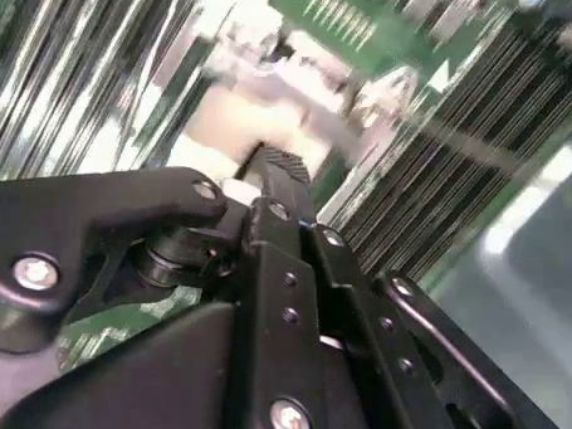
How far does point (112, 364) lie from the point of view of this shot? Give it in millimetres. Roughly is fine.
67
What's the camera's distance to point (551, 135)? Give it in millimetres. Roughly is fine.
176
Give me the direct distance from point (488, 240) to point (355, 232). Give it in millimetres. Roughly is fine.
51
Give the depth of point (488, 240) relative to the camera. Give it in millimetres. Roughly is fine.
191
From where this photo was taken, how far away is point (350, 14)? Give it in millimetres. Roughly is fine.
147
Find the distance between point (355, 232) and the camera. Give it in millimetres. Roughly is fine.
181
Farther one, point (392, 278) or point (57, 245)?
point (392, 278)
